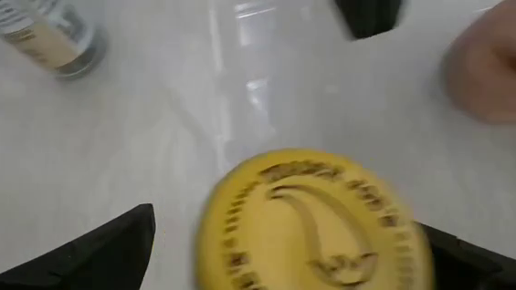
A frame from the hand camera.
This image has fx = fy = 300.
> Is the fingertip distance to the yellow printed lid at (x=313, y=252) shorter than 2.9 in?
Yes.
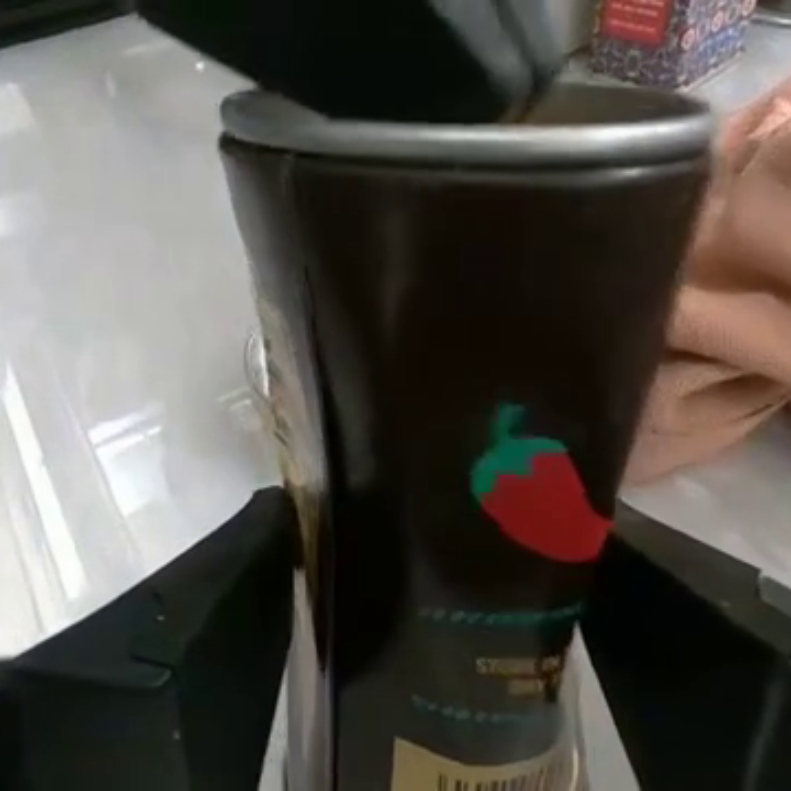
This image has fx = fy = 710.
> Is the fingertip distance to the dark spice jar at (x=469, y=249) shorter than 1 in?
No.
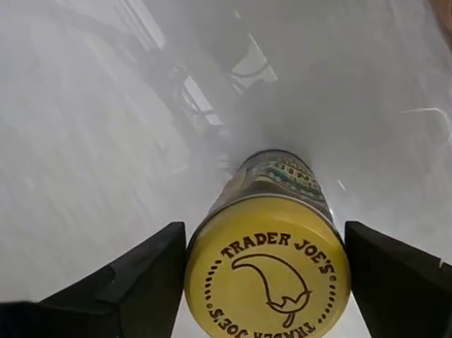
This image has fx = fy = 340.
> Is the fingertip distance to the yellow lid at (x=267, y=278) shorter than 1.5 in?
Yes.
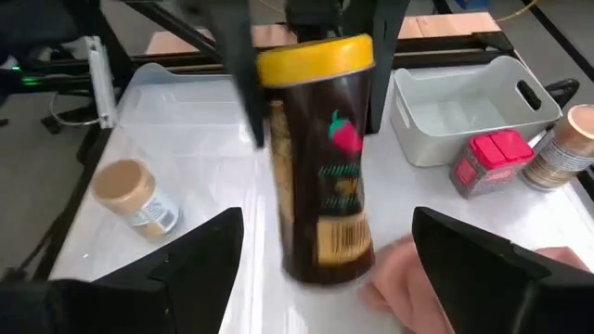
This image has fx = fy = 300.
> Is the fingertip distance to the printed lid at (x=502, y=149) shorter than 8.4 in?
No.
